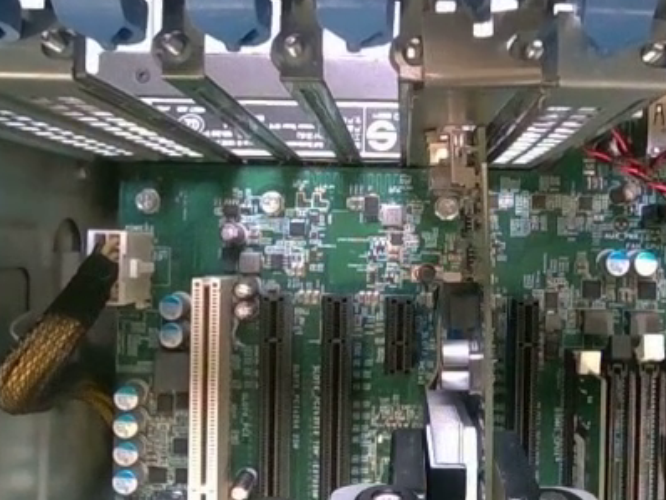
Input: Point to the green motherboard.
Output: column 308, row 226
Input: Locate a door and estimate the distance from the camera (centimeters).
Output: I can't see the door here.
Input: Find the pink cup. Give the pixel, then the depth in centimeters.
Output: I can't find the pink cup in this picture.
